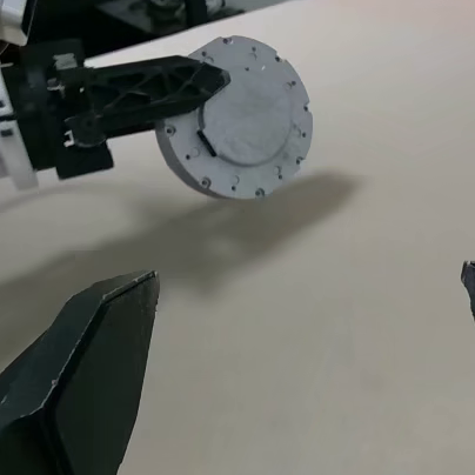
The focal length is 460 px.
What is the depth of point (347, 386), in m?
0.202
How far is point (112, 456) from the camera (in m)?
0.072
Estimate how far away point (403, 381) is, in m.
0.200
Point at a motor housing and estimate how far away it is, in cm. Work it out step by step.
Position in the image: (240, 115)
Edge pixels: (204, 193), (276, 50)
Size in the image = √((276 - 204)² + (193 - 50)²) = 160 px
Real size ≈ 9.5 cm
Depth = focal length · real size / size in the image = 460 · 9.5 / 160 = 27.3 cm
